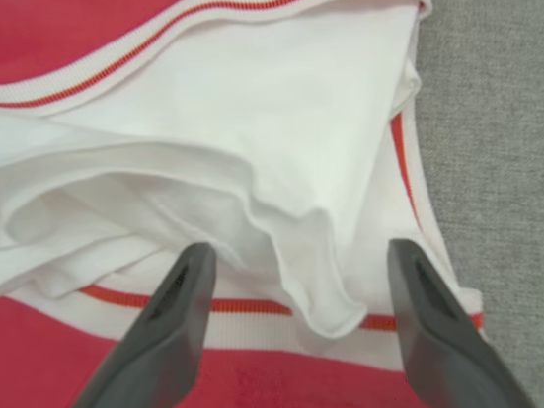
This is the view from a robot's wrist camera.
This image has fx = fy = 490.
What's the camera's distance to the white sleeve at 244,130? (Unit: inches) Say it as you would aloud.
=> five inches
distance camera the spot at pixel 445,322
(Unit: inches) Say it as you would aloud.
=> three inches
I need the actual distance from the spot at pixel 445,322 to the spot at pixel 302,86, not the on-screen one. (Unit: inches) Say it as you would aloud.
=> three inches
